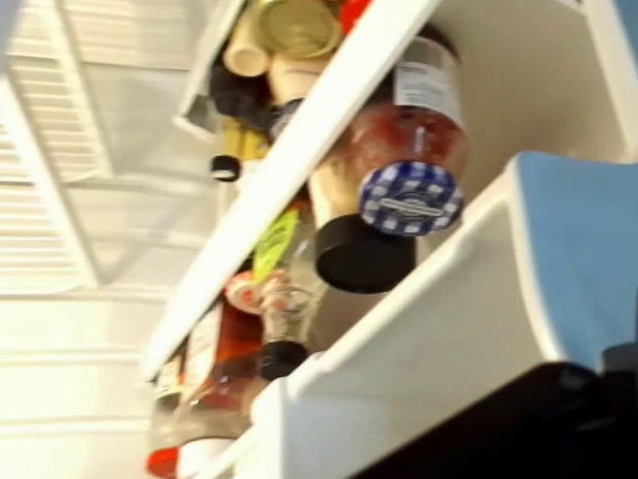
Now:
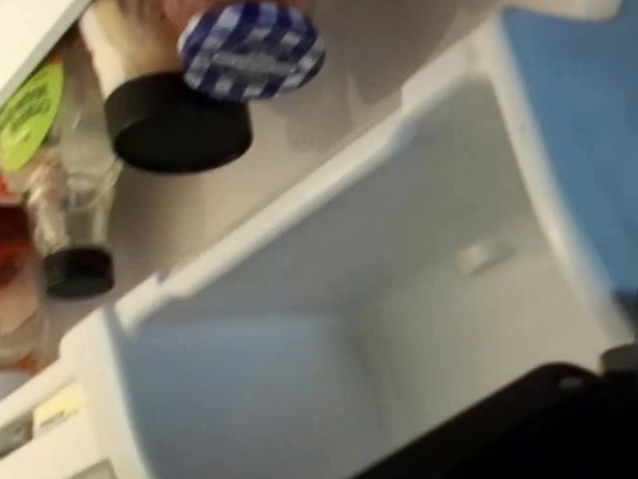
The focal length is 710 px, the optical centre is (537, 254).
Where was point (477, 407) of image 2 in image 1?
on the gripper
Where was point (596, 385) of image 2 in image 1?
on the gripper
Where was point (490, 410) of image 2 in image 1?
on the gripper
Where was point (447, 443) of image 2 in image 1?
on the gripper
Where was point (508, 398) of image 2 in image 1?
on the gripper
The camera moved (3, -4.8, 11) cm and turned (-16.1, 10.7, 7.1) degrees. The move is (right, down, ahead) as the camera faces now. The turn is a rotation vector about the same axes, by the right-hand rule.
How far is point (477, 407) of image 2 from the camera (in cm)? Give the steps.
In image 1: it moves with the camera, so can't triangulate
Depth ≈ 11.3 cm
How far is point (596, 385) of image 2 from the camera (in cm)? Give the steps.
In image 1: it moves with the camera, so can't triangulate
Depth ≈ 12.1 cm
